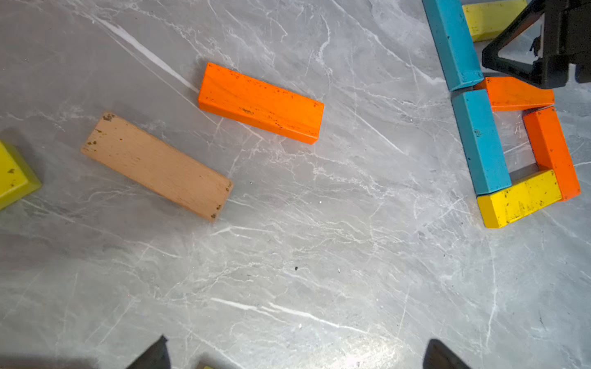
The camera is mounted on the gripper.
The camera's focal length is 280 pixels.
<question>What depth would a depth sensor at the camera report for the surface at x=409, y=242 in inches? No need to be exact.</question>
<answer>9 inches</answer>
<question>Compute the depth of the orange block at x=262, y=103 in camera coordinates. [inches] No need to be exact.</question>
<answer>8 inches</answer>
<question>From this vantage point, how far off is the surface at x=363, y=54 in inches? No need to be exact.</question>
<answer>10 inches</answer>
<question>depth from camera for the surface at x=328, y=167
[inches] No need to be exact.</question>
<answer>9 inches</answer>
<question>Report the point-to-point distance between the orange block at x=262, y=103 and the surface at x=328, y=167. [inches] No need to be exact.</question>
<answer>3 inches</answer>
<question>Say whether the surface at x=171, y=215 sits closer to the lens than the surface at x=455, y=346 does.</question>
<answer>yep</answer>
